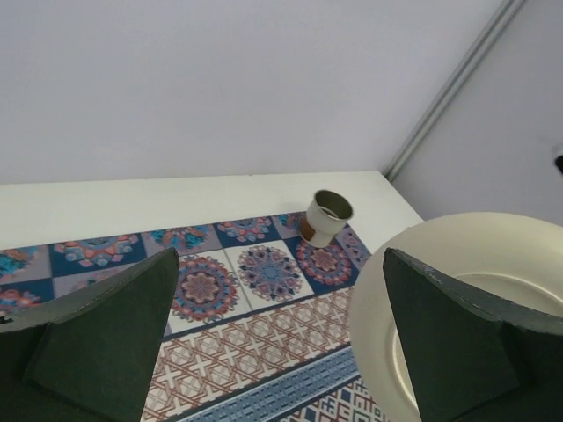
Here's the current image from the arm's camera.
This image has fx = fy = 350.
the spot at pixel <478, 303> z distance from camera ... 8.6 cm
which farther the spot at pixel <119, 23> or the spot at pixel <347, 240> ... the spot at pixel <347, 240>
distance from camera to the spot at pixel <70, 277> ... 43.2 cm
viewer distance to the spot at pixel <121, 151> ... 54.4 cm
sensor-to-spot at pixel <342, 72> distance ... 62.9 cm
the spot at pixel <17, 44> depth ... 38.6 cm
